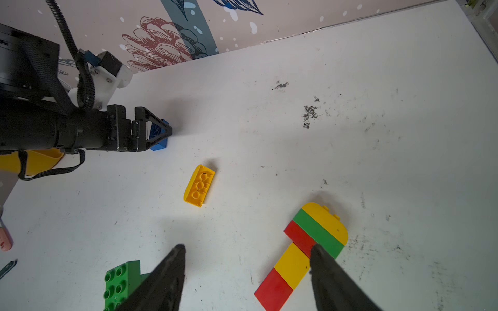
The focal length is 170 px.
left-right and up-down from the gripper's centerline to the yellow brick seen at (293,264)	right by 2.2 inches; down by 4.9 inches
jaw tips to the yellow brick seen at (293,264) forward along the gripper's pointing direction	3.0 inches
end effector tip to the green brick seen at (303,219) distance	6.3 inches
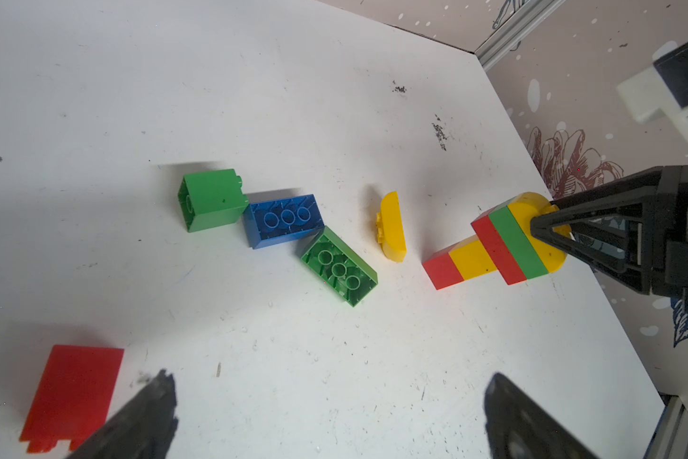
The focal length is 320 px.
jaw tips to the blue brick seen at (278,221) forward along the gripper's pointing direction	6.7 inches
end effector tip to the long green brick seen at (511,233) distance	9.8 inches
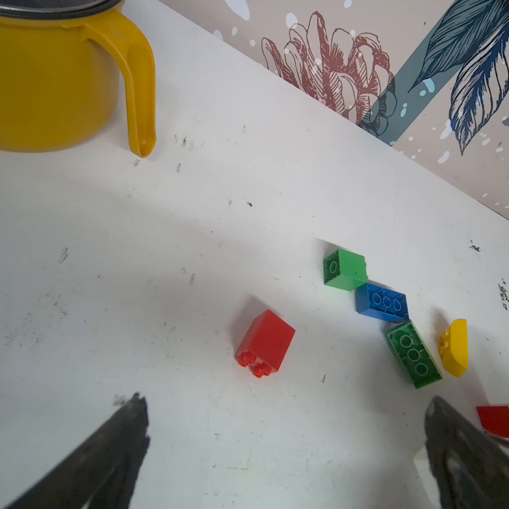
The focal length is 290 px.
jaw tips to the blue brick seen at (380,303) forward along the gripper's pointing direction	8.3 inches
end effector tip to the green brick seen at (403,338) distance	11.0 inches
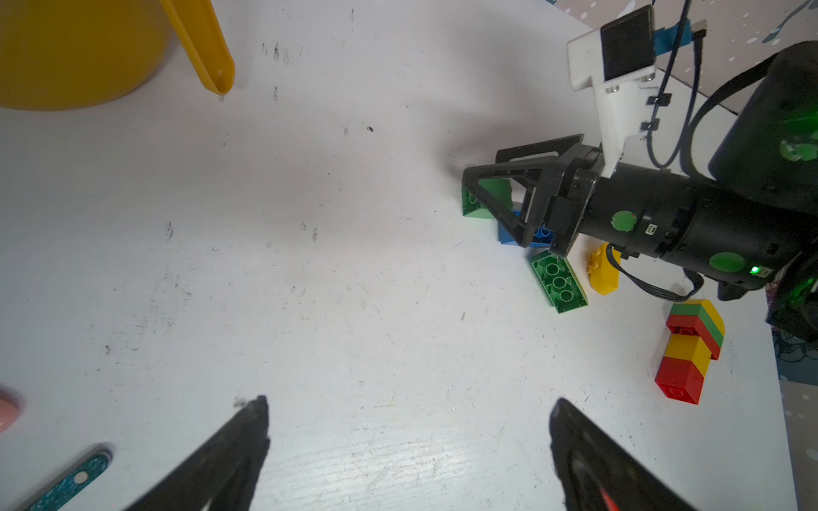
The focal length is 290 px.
jaw tips to the yellow jug forward along the gripper's pointing direction	4.8 inches
